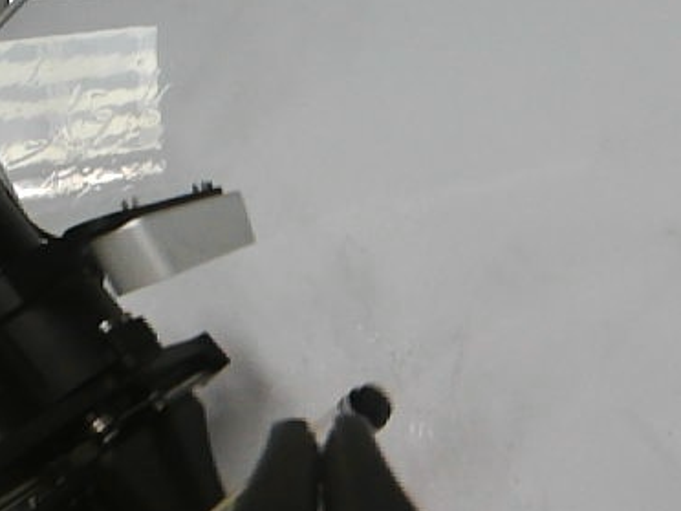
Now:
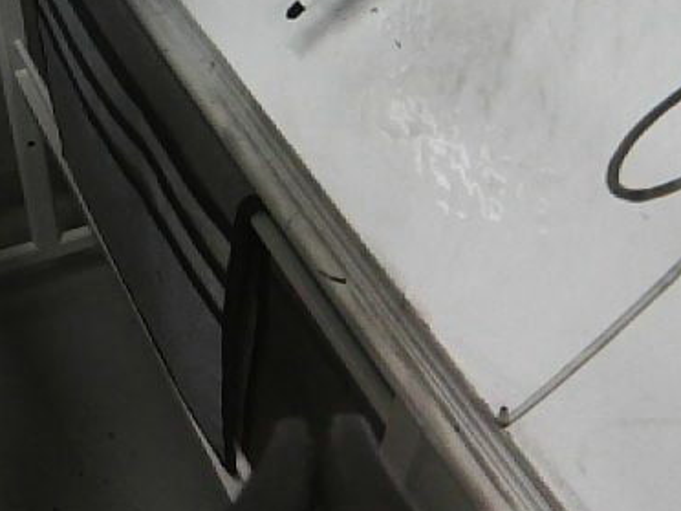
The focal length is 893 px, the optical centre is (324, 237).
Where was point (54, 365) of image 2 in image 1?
out of view
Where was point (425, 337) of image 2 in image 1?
out of view
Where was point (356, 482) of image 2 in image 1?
on the gripper
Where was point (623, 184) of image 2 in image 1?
out of view
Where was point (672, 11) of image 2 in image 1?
out of view
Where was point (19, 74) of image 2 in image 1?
hidden
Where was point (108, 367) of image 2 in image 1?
out of view
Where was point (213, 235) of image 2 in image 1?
out of view
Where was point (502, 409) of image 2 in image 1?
out of view
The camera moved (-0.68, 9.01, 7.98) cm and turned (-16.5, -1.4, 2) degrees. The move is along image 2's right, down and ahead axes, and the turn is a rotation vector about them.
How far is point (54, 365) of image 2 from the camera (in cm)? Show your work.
In image 1: out of view, so can't triangulate
Depth by eye ~ 124.8 cm
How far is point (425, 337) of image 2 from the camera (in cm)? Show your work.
In image 1: out of view, so can't triangulate
Depth by eye ~ 27.3 cm
